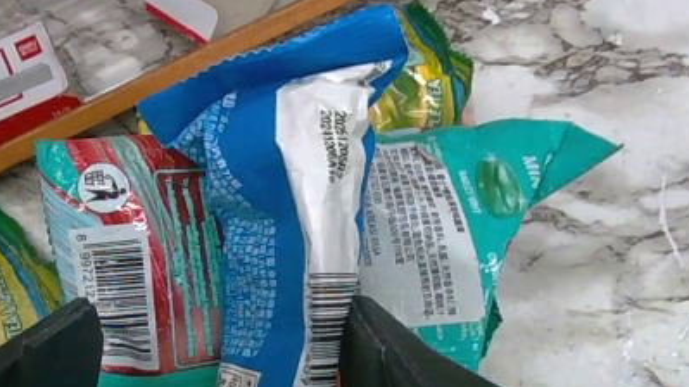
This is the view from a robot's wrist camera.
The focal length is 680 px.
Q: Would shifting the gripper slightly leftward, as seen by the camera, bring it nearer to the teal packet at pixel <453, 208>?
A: no
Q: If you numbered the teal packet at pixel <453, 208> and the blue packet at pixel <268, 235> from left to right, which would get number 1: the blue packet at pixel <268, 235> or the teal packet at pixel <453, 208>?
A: the blue packet
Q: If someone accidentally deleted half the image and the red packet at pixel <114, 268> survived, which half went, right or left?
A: right
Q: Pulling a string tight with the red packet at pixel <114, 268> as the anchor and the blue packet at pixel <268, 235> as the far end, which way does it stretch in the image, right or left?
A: right
